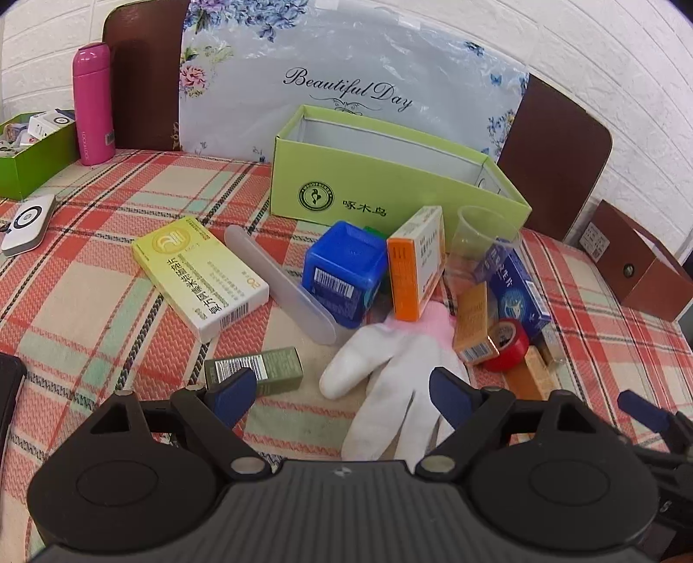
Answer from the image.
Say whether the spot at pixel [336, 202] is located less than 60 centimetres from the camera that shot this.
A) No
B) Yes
B)
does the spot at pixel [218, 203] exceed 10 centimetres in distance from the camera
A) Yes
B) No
A)
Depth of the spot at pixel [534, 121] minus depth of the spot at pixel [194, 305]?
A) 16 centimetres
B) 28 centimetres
A)
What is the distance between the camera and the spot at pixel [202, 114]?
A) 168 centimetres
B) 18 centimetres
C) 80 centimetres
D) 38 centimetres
D)
